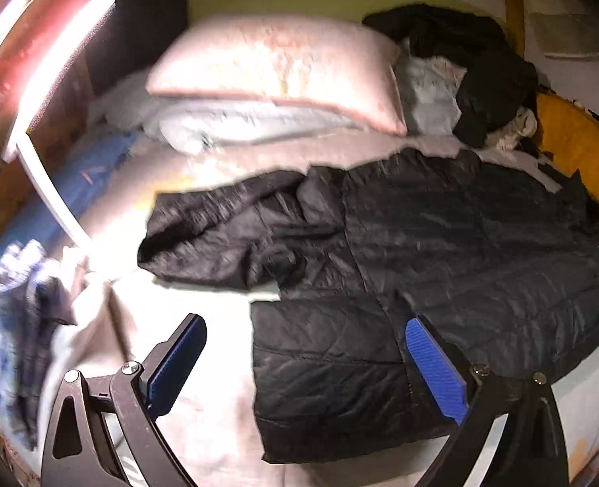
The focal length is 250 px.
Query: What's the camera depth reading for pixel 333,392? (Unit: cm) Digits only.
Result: 16.9
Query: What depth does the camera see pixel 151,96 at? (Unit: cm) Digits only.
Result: 54.8
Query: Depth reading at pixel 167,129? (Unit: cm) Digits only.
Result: 54.3
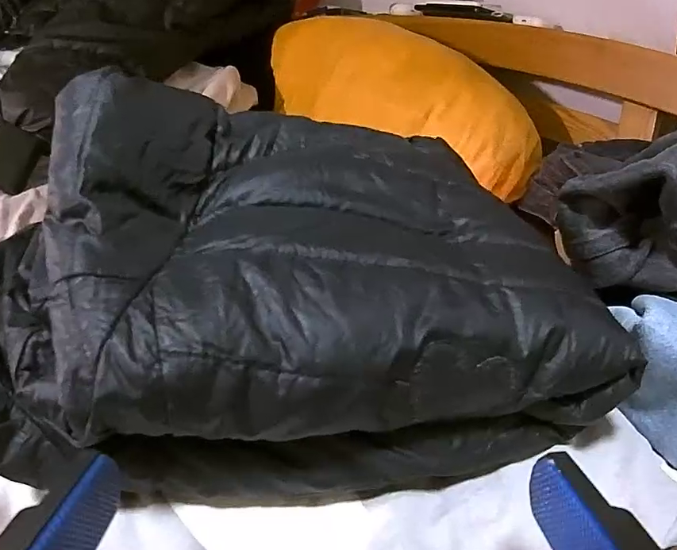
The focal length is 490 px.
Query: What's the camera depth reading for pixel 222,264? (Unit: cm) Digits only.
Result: 15.3
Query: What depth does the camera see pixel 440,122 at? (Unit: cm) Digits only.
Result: 51.3
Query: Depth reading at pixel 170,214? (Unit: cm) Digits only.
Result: 17.7
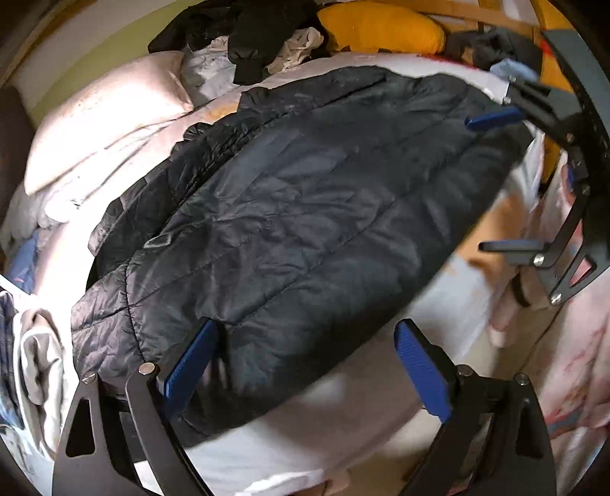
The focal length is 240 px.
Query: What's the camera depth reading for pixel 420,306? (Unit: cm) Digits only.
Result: 12.6
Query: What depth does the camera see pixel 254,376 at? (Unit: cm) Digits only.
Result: 10.8
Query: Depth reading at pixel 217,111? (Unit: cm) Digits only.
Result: 48.6
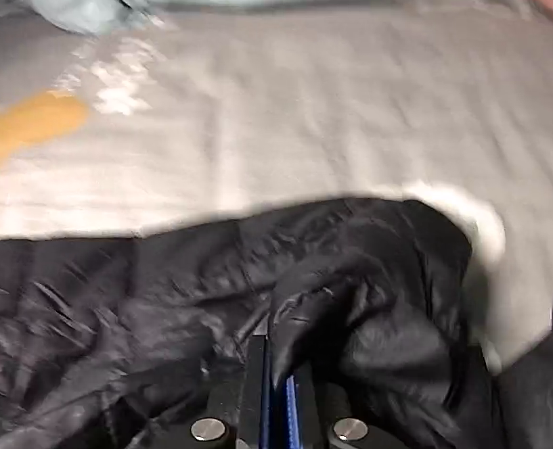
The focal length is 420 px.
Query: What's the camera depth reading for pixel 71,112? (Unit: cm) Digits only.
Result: 27.0
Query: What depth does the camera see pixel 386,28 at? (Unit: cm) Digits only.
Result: 31.6
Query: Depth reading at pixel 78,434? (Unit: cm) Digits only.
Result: 10.3
